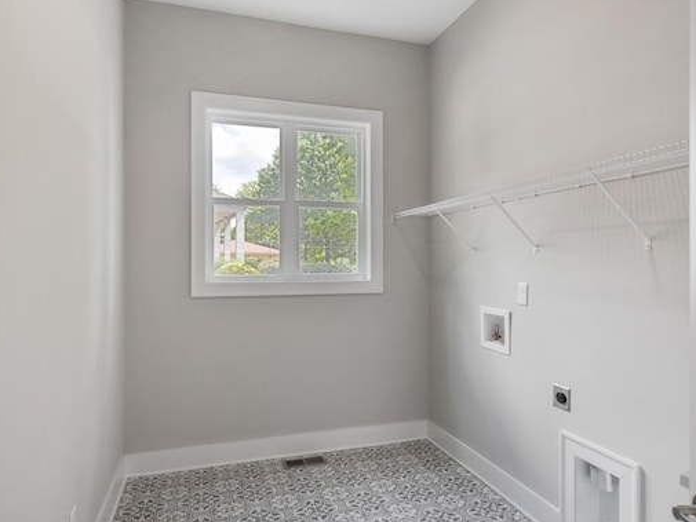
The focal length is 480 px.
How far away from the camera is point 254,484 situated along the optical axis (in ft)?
8.95

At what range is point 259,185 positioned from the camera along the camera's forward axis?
3221 millimetres

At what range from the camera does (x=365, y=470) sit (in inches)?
114

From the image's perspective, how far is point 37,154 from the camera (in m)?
1.42

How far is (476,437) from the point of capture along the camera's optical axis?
2.88 m

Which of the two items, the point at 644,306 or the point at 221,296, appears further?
the point at 221,296

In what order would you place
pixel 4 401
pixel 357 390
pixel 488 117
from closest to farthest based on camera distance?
pixel 4 401 < pixel 488 117 < pixel 357 390

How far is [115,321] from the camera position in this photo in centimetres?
260

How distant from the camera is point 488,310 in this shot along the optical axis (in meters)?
2.73

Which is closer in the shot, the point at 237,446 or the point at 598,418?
the point at 598,418

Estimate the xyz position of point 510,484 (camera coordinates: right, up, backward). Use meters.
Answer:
(0.87, -1.19, -2.53)

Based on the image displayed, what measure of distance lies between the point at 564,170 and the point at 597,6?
670 millimetres

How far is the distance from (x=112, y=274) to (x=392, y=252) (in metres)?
1.77

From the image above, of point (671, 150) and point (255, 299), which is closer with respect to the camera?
point (671, 150)

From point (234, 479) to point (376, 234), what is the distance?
177 centimetres

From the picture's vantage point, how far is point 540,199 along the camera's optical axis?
2.31 meters

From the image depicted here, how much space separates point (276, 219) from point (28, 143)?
1943 millimetres

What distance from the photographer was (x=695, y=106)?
0.90 meters

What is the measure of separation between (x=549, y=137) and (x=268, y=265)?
187 cm

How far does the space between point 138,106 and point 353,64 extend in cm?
141

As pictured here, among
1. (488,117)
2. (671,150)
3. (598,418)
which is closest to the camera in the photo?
(671,150)

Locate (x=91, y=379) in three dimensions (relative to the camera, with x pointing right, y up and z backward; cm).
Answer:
(-108, -50, -205)

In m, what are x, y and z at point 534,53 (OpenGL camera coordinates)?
(0.92, 1.03, -2.38)
